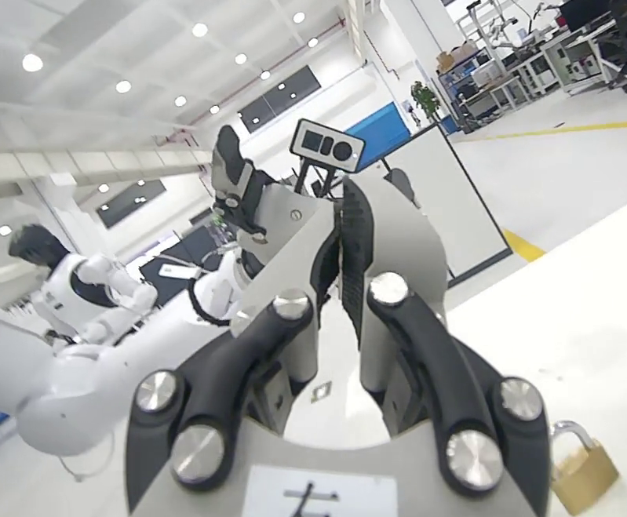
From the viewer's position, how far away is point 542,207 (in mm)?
2408

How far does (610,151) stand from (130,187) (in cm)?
634.8

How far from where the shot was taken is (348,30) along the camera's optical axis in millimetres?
5803

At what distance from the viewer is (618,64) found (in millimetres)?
3528

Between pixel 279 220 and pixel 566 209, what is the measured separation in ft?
8.101

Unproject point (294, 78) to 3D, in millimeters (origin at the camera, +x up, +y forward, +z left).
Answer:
(3066, 5962, 264)

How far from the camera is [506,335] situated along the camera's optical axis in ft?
1.496

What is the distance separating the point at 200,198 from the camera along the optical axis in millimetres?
6218

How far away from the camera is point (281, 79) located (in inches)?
235.26

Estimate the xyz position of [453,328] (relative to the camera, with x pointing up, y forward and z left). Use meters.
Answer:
(-0.096, 0.542, -0.204)

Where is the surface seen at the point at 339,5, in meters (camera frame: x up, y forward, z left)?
(4.295, 5.736, -0.485)

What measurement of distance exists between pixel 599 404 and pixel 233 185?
34.7 centimetres

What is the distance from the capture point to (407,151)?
206.8 cm

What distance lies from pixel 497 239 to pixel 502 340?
191.7cm

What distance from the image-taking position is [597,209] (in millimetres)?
1956

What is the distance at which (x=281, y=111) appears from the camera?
597.2cm

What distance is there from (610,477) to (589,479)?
0.054ft

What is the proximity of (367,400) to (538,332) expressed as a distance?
0.767ft
